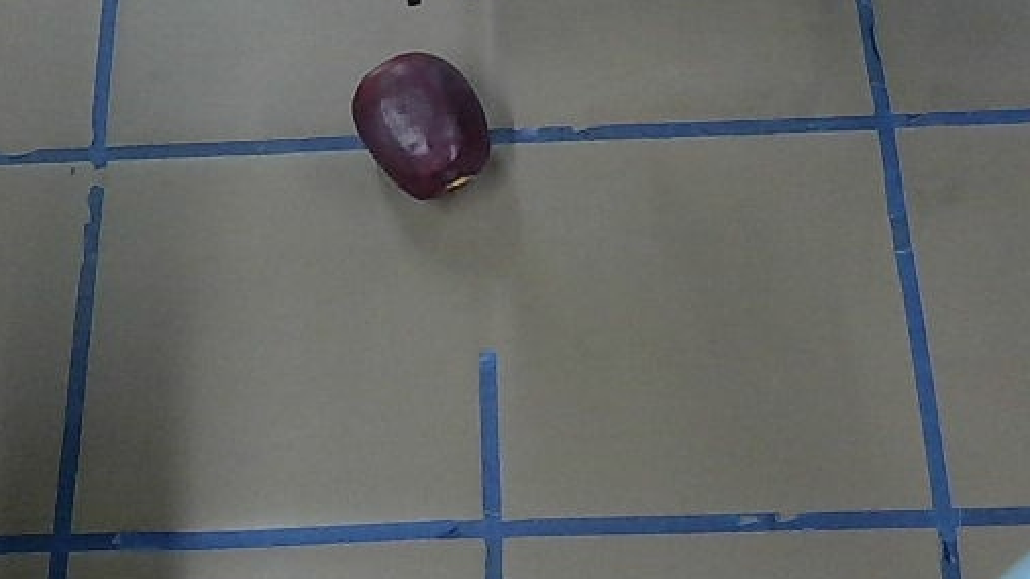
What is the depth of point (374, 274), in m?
0.85
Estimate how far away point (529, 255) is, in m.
0.85
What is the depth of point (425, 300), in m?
0.84
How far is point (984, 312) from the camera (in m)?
0.83
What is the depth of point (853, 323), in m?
0.82
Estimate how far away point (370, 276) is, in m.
0.85
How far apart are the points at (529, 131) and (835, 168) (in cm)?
18.7
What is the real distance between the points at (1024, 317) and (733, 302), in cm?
16.7
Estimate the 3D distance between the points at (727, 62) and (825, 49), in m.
0.06
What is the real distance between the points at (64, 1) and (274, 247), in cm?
23.2
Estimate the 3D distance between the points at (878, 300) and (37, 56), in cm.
54.7
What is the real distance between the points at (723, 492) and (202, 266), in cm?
33.2
